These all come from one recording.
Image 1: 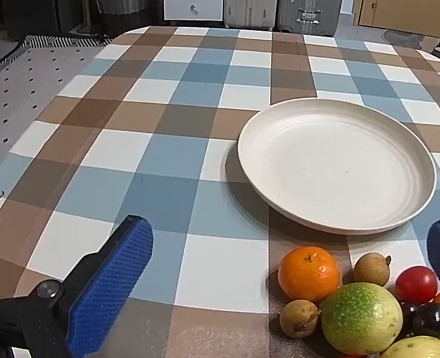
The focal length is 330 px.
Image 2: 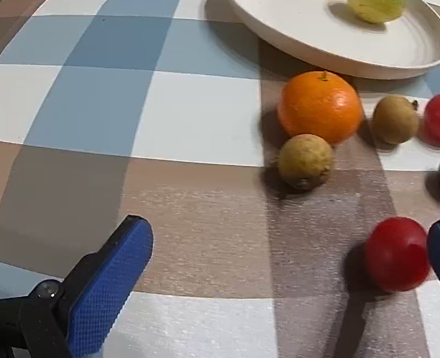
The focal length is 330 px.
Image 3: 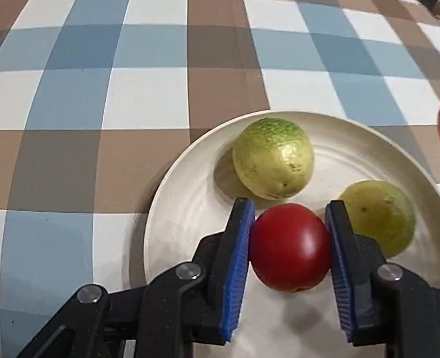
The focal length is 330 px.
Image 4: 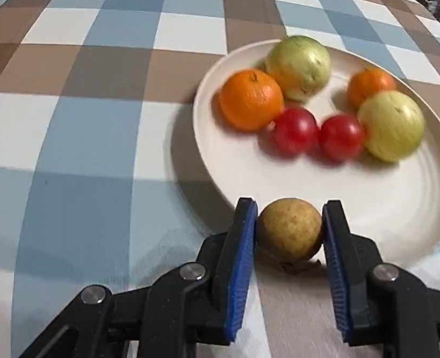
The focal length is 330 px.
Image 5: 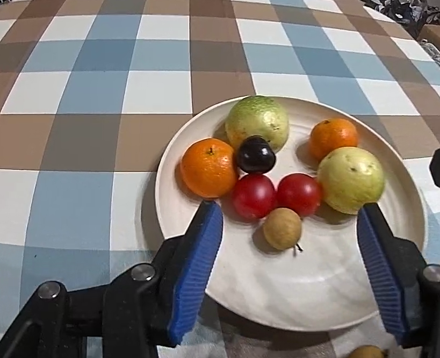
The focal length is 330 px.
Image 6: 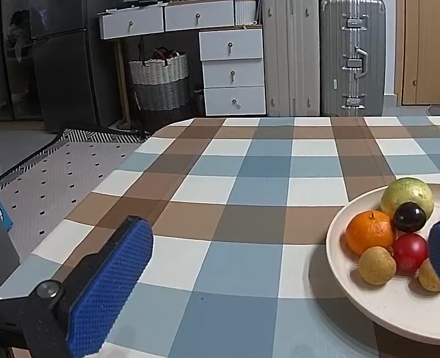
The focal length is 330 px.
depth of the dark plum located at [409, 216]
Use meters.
0.223m.
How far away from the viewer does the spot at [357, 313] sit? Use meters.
0.205m.
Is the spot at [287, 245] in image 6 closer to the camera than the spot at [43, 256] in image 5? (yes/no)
No.
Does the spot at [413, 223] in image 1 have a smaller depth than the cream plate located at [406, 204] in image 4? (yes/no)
No.
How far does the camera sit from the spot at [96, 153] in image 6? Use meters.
1.794m.
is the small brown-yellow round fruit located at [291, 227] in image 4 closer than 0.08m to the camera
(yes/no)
No.
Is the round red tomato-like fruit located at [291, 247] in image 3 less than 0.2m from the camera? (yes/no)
Yes.
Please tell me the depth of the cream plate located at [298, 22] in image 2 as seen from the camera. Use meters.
0.233m.
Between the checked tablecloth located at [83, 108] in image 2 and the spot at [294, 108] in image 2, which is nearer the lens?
The spot at [294, 108] in image 2.
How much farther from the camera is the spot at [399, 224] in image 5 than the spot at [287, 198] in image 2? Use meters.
0.079m.
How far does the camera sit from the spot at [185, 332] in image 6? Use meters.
0.213m.
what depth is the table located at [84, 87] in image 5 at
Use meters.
0.304m.
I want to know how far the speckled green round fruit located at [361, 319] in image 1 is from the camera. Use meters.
0.165m.
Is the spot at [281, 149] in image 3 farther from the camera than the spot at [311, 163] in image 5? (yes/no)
No.
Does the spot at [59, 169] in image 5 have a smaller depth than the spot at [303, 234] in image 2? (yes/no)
No.
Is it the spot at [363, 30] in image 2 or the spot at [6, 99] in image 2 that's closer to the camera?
The spot at [6, 99] in image 2.
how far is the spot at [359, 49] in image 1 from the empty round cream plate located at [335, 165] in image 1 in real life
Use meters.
0.384m.
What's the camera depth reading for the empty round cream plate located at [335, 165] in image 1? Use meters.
0.324m.
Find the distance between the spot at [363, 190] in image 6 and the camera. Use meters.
0.349m.
